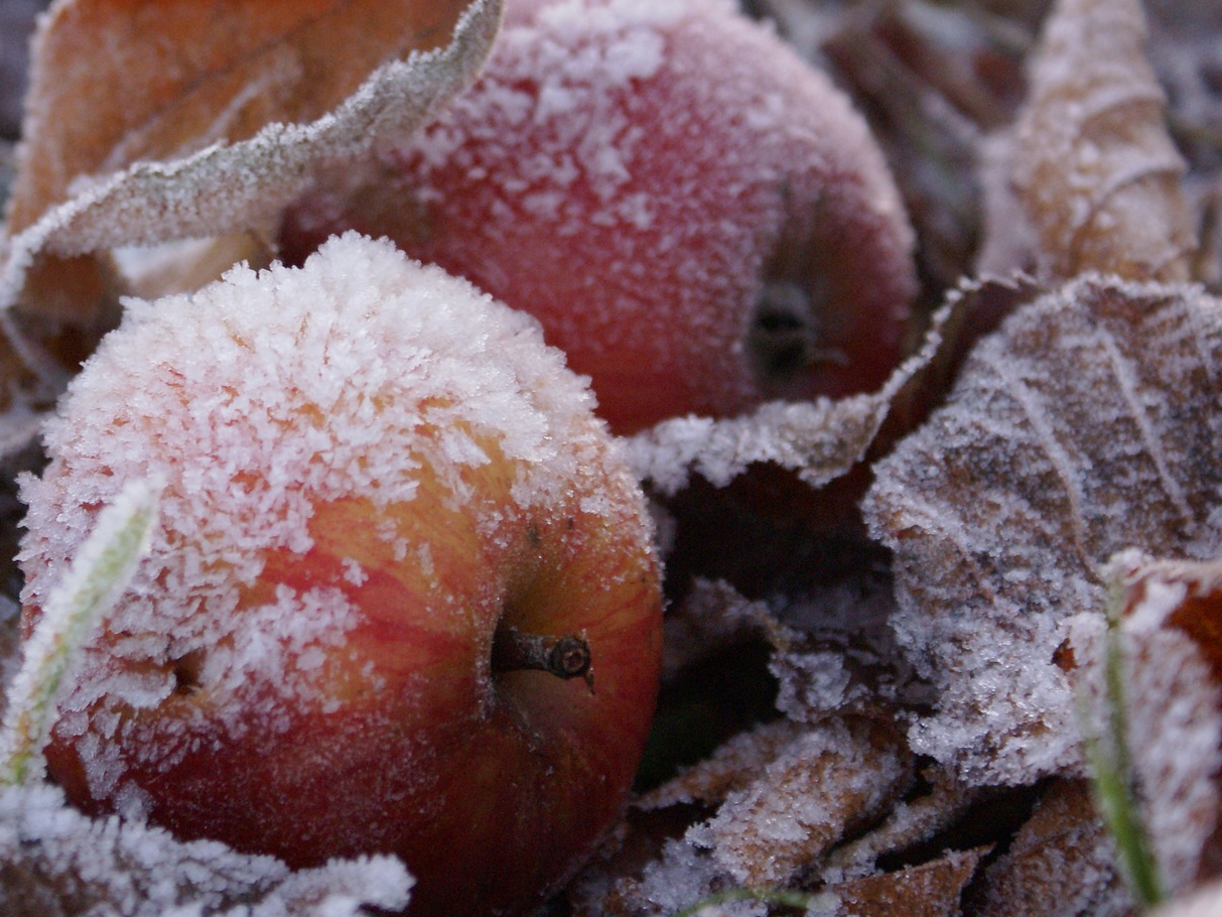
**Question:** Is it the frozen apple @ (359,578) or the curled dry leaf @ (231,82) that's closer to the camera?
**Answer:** The frozen apple

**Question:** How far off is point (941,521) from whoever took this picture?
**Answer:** Approx. 20.8 cm

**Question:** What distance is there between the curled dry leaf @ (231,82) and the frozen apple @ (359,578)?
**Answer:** Approx. 7.8 cm

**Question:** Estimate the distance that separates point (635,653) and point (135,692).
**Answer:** Approx. 5.2 cm

